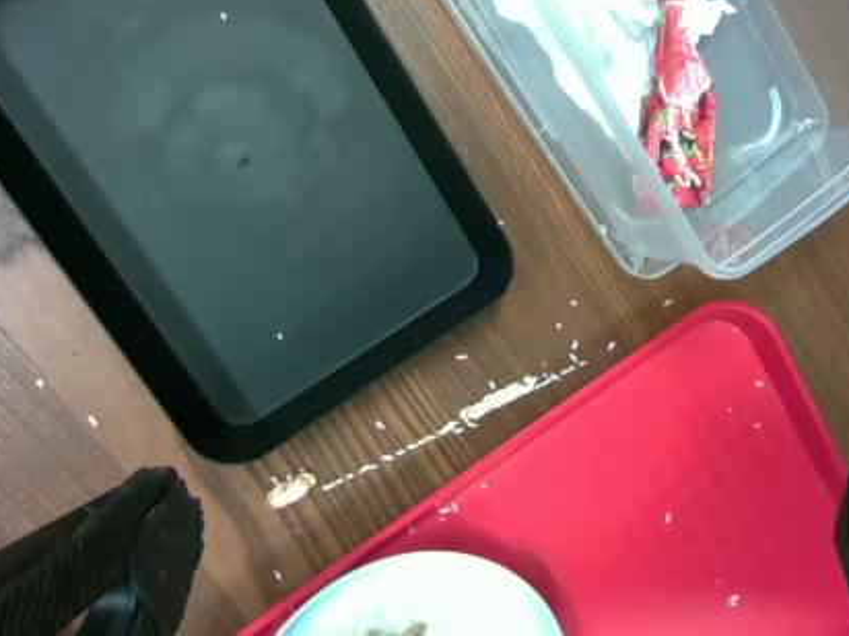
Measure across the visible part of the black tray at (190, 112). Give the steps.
Real span ~ 20.2 cm
Edges: (37, 230), (367, 12)
Span in the image = sqrt((367 - 37)**2 + (230 - 12)**2) = 396 px
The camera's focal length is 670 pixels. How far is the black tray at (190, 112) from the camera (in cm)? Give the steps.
Depth = focal length * real span / span in the image = 670 * 20.2 / 396 = 34.2 cm
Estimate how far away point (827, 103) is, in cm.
44.6
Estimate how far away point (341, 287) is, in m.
0.373
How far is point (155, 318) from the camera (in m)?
0.346
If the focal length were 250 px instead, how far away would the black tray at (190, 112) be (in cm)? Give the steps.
Depth = focal length * real span / span in the image = 250 * 20.2 / 396 = 12.8 cm
